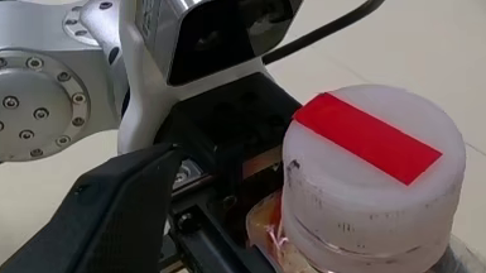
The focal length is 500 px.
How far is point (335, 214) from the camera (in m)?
0.108
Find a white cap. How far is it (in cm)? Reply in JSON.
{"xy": [367, 228], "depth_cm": 10.7}
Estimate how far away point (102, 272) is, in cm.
6.6
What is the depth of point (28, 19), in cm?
21.6
